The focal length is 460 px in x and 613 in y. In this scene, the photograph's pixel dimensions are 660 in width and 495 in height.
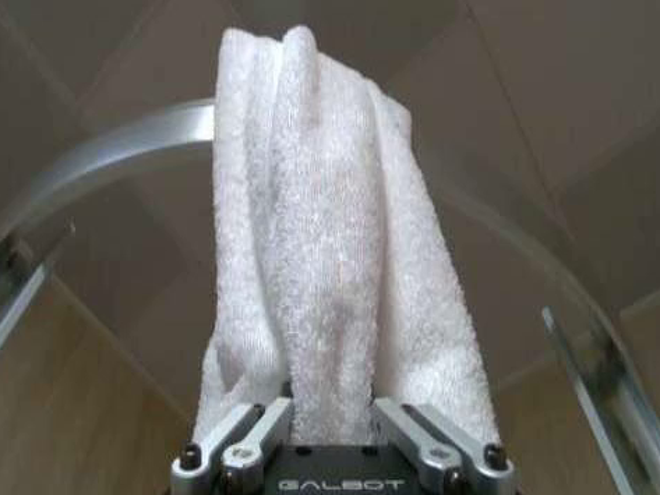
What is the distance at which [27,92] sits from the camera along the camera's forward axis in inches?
30.74

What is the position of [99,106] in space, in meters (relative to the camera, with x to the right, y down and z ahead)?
(-0.412, -0.190, 0.789)

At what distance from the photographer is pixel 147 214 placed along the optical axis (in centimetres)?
84.7

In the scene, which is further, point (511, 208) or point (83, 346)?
point (83, 346)

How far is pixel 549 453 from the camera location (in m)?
0.875

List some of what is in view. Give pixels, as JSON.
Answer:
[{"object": "towel", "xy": [320, 240]}]

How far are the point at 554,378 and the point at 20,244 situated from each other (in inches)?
37.13

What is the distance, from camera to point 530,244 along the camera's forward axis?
412 mm

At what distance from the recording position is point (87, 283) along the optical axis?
919 mm

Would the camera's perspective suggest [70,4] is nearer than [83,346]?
Yes

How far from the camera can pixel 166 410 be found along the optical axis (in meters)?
1.052

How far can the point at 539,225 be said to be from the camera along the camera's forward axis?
0.416m

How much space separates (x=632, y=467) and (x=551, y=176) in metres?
0.483

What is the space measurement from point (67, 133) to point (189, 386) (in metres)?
0.491

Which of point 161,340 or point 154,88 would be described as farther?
point 161,340

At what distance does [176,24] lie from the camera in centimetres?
71.9

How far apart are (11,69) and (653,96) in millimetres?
1064

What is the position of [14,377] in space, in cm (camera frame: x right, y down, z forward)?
(-56.9, 17.6, 78.7)
